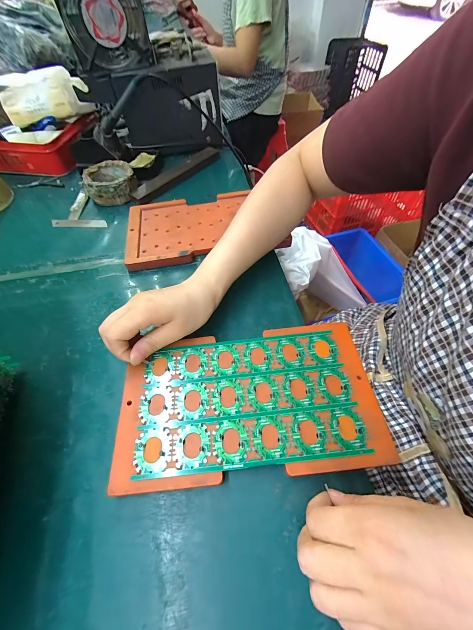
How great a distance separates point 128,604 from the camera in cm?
18.1

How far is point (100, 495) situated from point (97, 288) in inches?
9.71

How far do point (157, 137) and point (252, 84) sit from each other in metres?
0.849

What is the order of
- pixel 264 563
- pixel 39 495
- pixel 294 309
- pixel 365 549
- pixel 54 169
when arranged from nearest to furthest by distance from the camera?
pixel 365 549, pixel 264 563, pixel 39 495, pixel 294 309, pixel 54 169

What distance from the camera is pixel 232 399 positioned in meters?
0.247

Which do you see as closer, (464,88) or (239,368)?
(464,88)

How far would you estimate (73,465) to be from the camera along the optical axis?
233mm

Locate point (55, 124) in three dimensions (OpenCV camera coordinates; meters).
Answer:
(-0.366, -0.385, 0.536)

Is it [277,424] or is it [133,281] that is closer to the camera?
[277,424]

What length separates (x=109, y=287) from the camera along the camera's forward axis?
35.8 centimetres

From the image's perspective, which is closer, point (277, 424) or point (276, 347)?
point (277, 424)

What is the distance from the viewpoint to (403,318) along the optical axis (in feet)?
0.834

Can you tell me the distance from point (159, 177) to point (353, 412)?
1.625ft

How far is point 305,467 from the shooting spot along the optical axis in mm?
211

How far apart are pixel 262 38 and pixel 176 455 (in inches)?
54.49

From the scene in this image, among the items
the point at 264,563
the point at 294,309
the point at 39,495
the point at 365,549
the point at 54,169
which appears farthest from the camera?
the point at 54,169

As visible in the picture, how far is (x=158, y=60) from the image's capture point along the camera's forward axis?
458 millimetres

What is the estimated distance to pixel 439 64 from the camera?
17.8 centimetres

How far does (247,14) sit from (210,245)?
107.5cm

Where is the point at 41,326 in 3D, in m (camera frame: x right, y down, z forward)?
(-0.242, 0.015, 0.323)

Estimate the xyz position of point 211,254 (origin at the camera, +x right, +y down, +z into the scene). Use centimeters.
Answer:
(-2.9, -7.2, 31.0)

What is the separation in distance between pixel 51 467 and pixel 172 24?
5.175ft

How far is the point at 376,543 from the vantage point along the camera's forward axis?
0.481 ft
